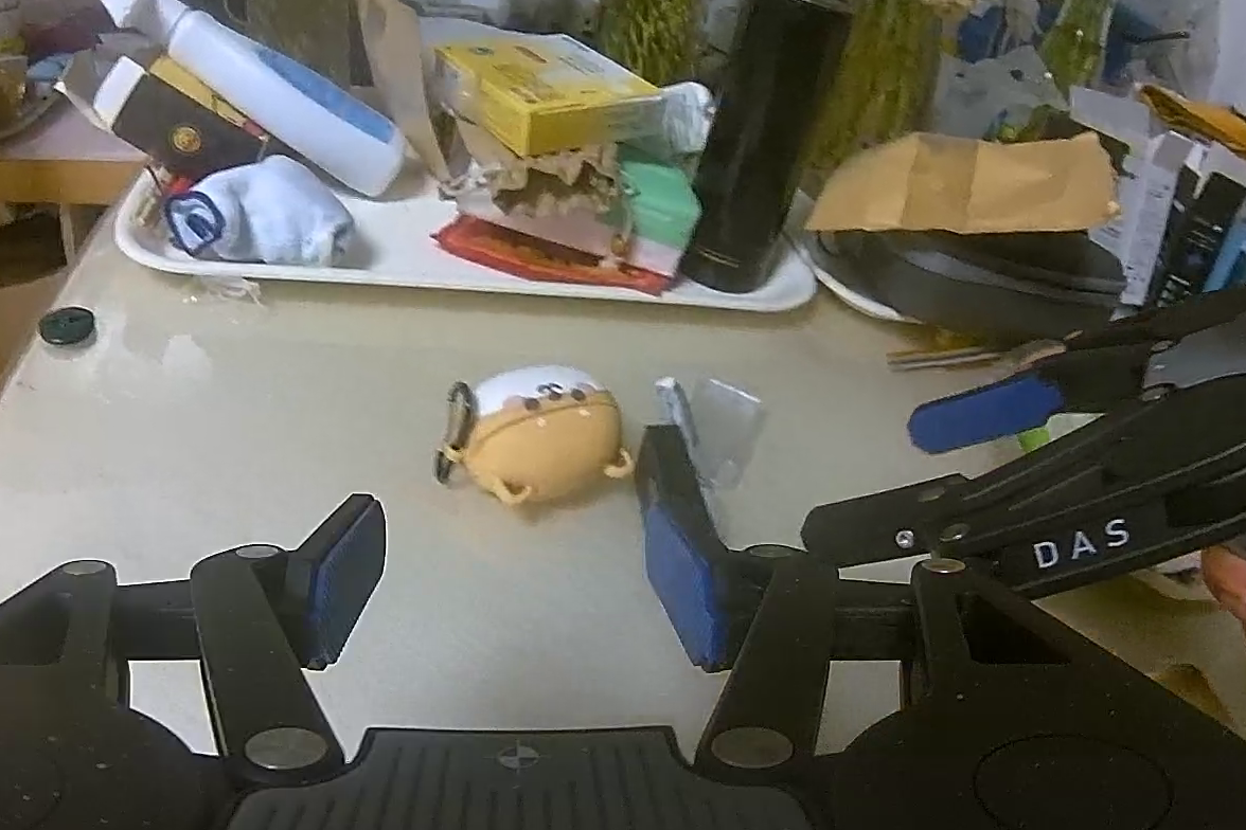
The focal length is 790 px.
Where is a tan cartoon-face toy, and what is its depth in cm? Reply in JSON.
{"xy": [537, 434], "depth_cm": 30.1}
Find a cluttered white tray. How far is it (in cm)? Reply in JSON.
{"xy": [396, 253], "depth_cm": 45.0}
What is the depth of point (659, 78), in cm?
53.5
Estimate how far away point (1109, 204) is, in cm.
33.9
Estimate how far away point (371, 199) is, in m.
0.497
